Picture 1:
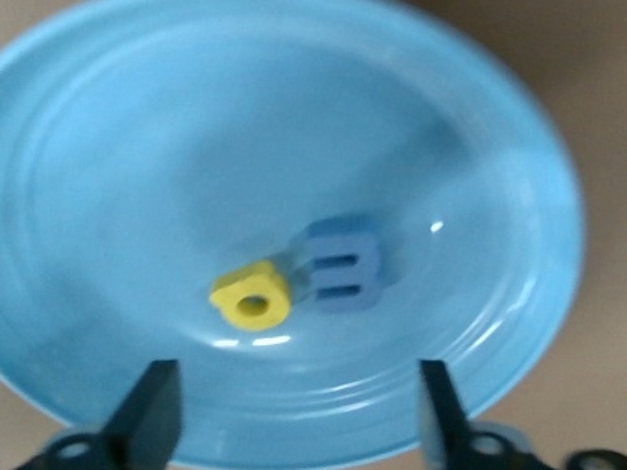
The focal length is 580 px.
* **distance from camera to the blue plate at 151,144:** 176 mm.
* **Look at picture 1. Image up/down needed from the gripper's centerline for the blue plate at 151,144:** Up.
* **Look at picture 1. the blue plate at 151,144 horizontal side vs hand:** Left.
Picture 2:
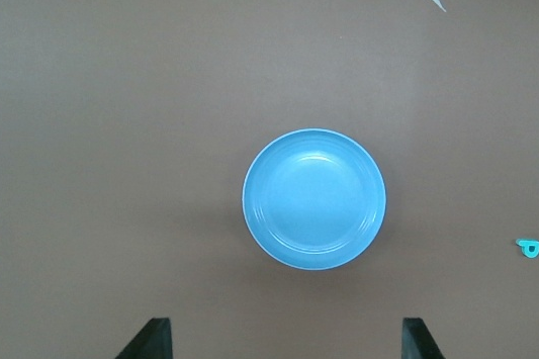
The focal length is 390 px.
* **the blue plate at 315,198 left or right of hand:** Right.
